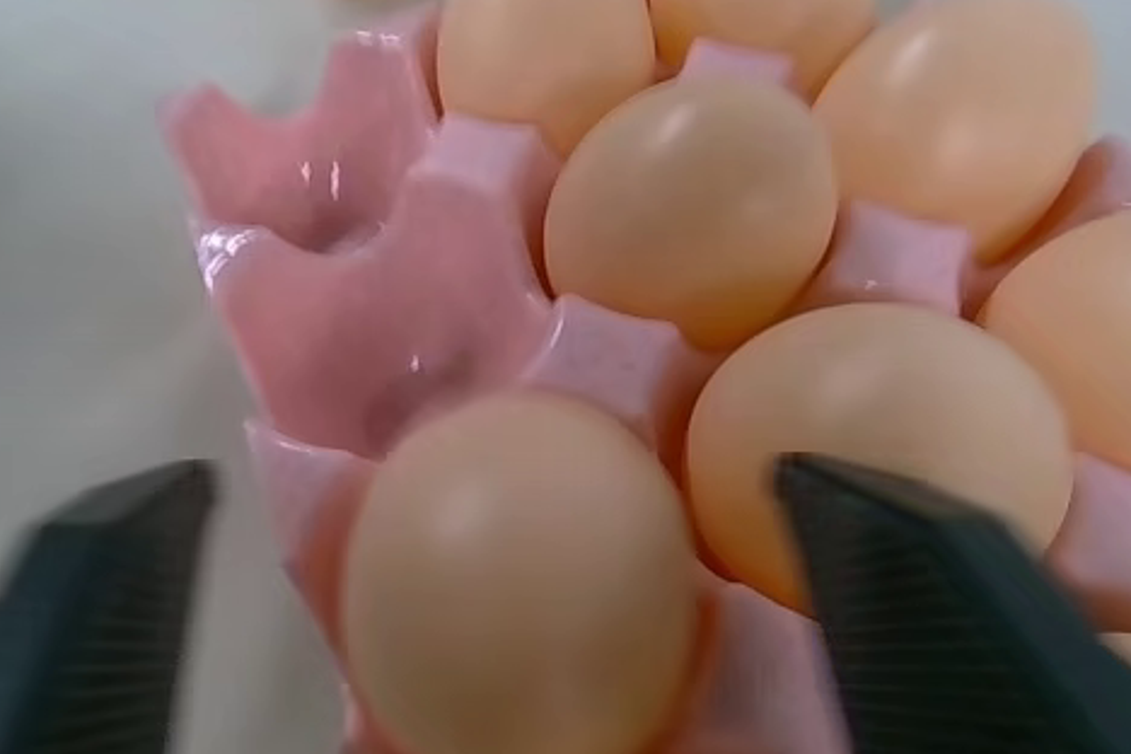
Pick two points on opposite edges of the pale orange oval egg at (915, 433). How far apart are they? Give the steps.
Real size: about 4.1 cm
Edge pixels: (690, 488), (1051, 400)
Size in the image = sqrt((1051 - 690)^2 + (488 - 400)^2) = 372 px
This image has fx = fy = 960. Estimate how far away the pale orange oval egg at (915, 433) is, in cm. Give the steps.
Depth = focal length * real size / size in the image = 960 * 4.1 / 372 = 10.6 cm
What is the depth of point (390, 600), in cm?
10.2
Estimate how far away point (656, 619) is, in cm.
9.8
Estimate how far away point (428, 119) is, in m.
0.170
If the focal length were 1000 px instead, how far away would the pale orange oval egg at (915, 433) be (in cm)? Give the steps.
Depth = focal length * real size / size in the image = 1000 * 4.1 / 372 = 11.0 cm
